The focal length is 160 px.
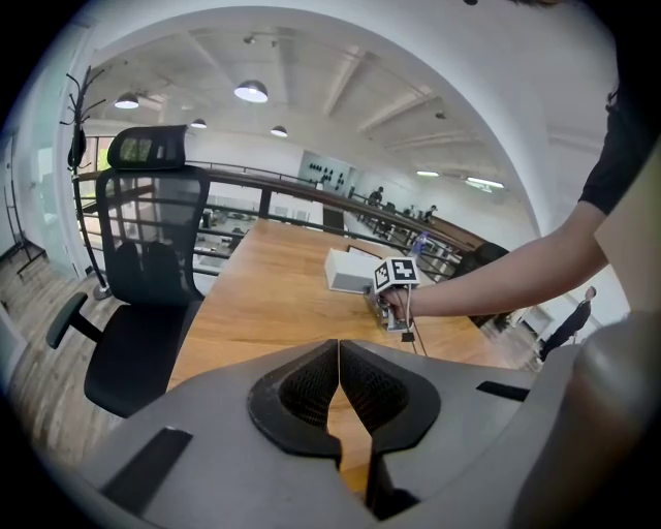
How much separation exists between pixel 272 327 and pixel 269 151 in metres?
6.63

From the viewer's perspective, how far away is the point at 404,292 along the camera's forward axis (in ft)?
1.03

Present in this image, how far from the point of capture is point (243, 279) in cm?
39.0

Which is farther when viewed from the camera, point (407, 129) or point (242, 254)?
point (407, 129)

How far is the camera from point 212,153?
14.188 feet

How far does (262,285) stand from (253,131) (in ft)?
21.86

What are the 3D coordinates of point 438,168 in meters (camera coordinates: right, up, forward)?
(3.853, 3.444, 4.602)

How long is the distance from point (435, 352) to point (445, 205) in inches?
249.99

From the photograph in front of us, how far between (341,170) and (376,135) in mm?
1930

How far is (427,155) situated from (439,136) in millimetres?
1448

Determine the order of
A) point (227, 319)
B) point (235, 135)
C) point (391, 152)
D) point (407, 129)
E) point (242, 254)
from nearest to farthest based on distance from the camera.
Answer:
point (227, 319), point (242, 254), point (407, 129), point (235, 135), point (391, 152)

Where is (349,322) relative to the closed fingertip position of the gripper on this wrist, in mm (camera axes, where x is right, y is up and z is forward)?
(33, -103, 274)

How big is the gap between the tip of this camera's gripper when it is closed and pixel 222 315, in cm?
30.1

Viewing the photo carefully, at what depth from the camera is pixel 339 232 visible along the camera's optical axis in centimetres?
115.8

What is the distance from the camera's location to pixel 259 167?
5.13 metres

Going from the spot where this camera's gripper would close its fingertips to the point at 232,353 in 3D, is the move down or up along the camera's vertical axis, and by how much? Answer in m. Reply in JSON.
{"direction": "down", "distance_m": 0.109}

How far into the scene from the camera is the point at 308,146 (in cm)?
493.2

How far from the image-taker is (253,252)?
516 millimetres

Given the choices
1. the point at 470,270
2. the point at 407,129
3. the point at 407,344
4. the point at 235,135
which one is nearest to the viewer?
the point at 407,344

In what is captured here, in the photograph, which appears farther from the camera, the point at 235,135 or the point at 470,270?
the point at 235,135

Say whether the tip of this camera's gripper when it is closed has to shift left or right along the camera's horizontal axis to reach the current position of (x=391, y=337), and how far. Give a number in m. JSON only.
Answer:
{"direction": "right", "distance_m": 0.147}

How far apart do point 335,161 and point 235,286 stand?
6.43m

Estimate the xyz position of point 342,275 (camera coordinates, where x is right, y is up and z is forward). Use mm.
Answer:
(25, -39, 456)

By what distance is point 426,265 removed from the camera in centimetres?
275.8

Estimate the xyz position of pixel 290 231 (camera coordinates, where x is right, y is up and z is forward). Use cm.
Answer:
(-22.5, 15.9, 79.0)

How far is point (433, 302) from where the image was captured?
0.913 feet

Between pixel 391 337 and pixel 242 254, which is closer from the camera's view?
pixel 391 337
